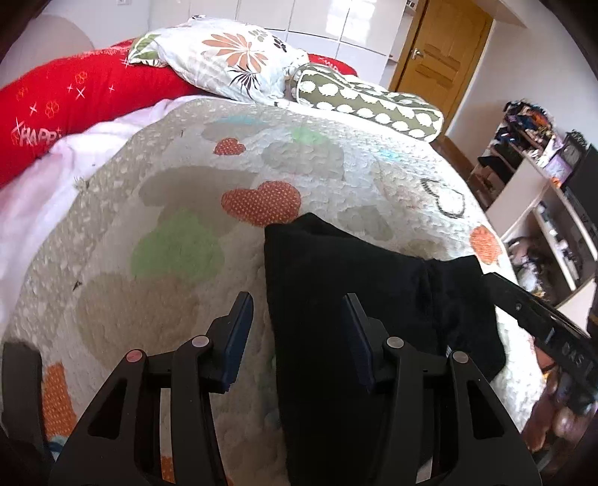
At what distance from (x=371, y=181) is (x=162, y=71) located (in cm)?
53.0

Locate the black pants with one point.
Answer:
(359,299)

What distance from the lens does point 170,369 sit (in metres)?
0.064

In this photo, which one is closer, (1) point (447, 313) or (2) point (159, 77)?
(1) point (447, 313)

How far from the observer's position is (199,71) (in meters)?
0.373

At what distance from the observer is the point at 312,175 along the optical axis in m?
0.307

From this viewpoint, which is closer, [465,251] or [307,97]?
[465,251]

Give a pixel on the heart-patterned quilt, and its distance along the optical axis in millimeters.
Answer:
[179, 209], 229 millimeters

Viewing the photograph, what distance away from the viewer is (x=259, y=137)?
1.110 feet

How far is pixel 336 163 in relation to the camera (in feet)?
1.089

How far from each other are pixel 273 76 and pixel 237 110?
0.652 feet

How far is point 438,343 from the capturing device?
0.147 m

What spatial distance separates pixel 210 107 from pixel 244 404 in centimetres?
51.5

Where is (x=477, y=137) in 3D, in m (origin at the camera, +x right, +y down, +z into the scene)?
(2.070, -1.218, 1.797)

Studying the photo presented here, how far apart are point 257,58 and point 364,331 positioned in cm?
63.8

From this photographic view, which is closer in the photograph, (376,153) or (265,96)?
(376,153)

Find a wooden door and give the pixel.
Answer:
[445,49]

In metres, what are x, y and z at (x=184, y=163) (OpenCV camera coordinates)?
(-0.155, -0.111, 0.277)

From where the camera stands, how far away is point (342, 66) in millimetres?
868

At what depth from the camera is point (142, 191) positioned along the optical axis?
236mm
